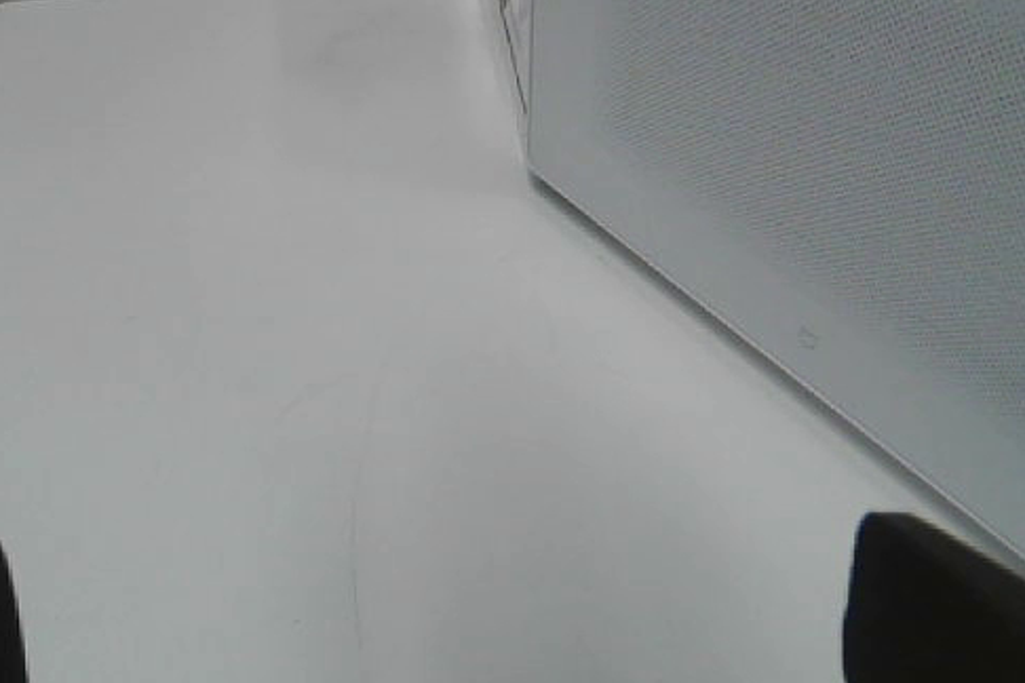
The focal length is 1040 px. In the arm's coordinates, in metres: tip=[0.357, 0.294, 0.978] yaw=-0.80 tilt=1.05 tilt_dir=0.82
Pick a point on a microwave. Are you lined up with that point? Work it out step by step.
Microwave: pixel (808, 76)
Spot straight below the gripper: below the picture
Error right in the picture ≈ 0.125 m
Error up in the picture ≈ 0.238 m
Picture right, in the arm's axes = (cos(yaw), sin(yaw)) = (cos(-0.80), sin(-0.80)) = (0.697, -0.717)
Picture up, in the arm's axes = (-sin(yaw), cos(yaw)) = (0.717, 0.697)
Move = error right · picture right + error up · picture up = 0.125 · (0.697, -0.717) + 0.238 · (0.717, 0.697) = (0.258, 0.076) m
Target = tip + move = (0.357, 0.294) + (0.258, 0.076) = (0.615, 0.370) m
Length of the move = √(0.258² + 0.076²) = 0.269 m
Lined up (within 0.02 m)? 0.269 ≥ 0.02, so no
